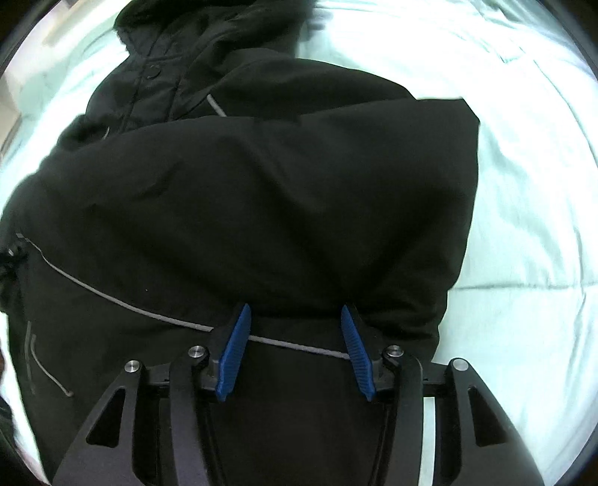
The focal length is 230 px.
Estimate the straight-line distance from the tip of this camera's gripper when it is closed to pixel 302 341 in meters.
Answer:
0.029

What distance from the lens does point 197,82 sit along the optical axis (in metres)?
0.129

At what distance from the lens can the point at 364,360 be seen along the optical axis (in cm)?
7.2

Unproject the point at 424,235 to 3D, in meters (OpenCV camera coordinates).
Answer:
(0.056, -0.006, 0.090)

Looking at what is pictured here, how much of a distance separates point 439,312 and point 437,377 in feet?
0.132

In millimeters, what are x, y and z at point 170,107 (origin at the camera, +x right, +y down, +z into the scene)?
(-97, -109, 131)

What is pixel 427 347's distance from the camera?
0.092m

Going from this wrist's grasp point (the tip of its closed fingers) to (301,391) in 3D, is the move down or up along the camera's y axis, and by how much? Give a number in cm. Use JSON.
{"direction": "down", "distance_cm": 2.8}

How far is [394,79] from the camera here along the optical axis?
0.134 meters

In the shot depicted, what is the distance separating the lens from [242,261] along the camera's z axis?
0.325 ft

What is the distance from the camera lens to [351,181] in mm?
88

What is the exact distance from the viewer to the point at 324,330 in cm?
10.4

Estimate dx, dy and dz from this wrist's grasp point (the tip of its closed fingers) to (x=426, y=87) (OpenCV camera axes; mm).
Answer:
(105, -169, 1)

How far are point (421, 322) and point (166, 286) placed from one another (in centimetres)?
12.6

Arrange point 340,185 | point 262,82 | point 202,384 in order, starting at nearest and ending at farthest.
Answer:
point 202,384 < point 340,185 < point 262,82

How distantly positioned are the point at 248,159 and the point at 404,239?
76 mm

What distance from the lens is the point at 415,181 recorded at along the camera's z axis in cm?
8.2

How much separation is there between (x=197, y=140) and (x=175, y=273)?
67 millimetres

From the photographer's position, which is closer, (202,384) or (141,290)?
(202,384)

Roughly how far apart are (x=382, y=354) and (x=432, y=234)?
5.5 centimetres

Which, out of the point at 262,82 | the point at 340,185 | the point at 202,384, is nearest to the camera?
the point at 202,384

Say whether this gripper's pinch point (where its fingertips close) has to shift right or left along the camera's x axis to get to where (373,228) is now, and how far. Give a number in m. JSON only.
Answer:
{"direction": "right", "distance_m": 0.030}

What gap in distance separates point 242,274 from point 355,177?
6.4cm

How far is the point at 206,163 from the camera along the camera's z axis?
3.71 inches

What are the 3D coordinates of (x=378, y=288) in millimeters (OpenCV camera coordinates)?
(38, 18, 100)

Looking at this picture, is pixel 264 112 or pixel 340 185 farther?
pixel 264 112
